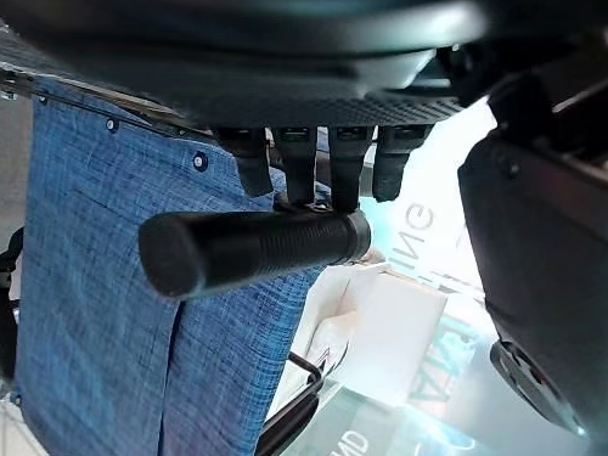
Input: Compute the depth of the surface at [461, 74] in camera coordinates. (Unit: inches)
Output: 2.5 in.
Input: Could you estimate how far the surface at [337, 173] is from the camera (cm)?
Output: 14.3 cm.
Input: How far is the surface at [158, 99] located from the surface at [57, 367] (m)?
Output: 0.500 m.
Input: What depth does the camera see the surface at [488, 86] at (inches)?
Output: 2.5 in.
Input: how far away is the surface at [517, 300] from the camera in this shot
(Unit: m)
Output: 0.073 m.
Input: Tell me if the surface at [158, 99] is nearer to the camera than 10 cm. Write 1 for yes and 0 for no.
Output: 1
